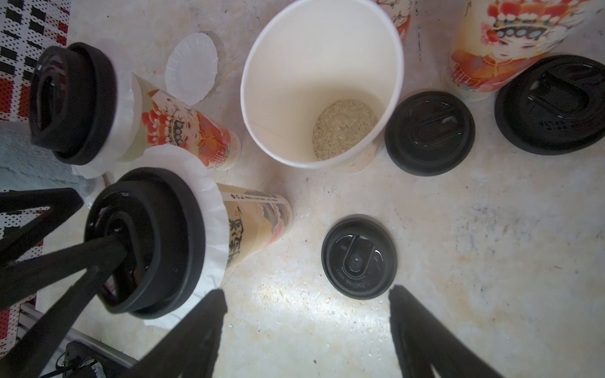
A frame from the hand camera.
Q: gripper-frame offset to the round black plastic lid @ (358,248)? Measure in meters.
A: Right by 0.061 m; down by 0.084 m; forward by 0.129 m.
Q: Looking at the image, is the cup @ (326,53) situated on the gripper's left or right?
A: Right.
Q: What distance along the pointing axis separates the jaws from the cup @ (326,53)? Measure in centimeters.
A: 10.8 cm.
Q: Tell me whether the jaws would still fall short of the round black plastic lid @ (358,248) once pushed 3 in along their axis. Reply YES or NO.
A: YES.
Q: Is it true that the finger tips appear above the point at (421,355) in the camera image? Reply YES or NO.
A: YES.
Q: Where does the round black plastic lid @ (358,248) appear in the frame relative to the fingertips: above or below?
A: Above.
